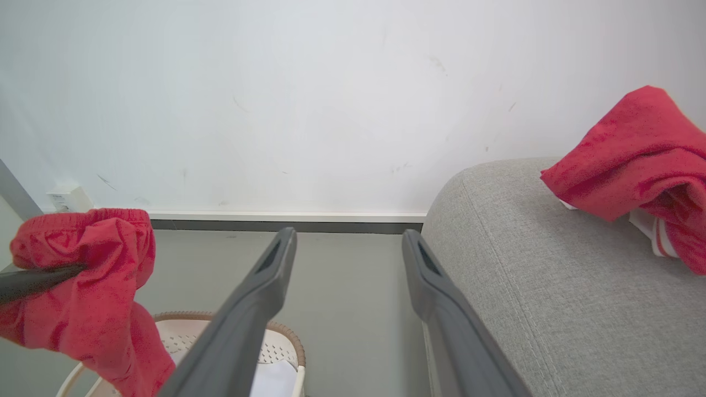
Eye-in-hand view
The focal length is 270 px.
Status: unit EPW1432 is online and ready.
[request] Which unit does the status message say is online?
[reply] EPW1432
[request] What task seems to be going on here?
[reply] Laundry seems to be being moved between the grey furniture and a basket.
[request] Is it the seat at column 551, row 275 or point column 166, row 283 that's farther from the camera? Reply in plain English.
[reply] It's point column 166, row 283.
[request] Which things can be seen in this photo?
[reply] Red cloths, a basket, grey upholstered furniture, a white wall, floor and gripper fingers.
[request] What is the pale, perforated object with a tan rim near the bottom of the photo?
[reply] It is a laundry-style basket.
